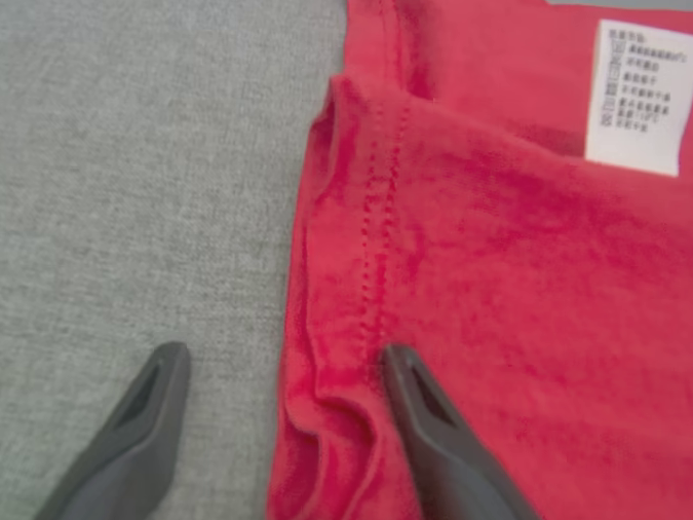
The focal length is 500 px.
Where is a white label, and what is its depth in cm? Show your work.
Position in the image: (646, 59)
Opposite edges: (592, 88), (690, 107)
Size in the image = √((690 − 592)² + (107 − 88)²) = 100 px
Real size ≈ 2.4 cm
Distance = focal length × real size ÷ size in the image = 500 × 2.4 ÷ 100 = 12.0 cm
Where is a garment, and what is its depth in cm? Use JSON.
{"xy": [683, 333], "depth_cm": 10.6}
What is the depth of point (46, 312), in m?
0.098
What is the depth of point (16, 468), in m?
0.082
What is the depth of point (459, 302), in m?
0.105
